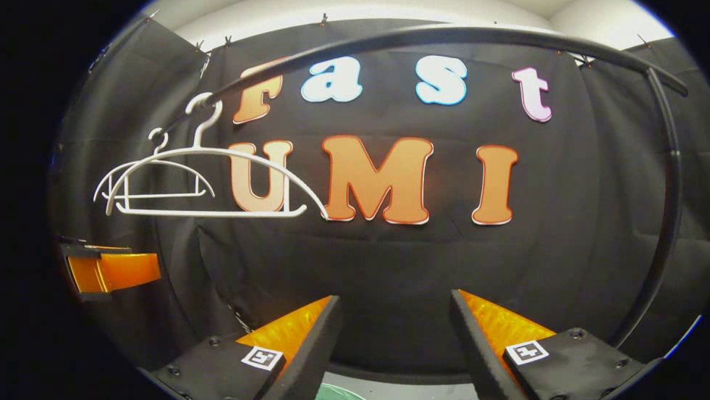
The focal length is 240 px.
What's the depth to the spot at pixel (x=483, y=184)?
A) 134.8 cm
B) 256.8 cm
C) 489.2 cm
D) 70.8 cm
D)
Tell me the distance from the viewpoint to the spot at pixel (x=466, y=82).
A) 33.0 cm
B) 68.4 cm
B)
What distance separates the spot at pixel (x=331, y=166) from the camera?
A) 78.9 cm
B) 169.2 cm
A)
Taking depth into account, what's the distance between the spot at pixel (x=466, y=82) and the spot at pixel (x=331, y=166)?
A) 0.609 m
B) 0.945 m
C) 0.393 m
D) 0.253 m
A)
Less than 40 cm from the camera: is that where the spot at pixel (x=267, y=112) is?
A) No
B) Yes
A)
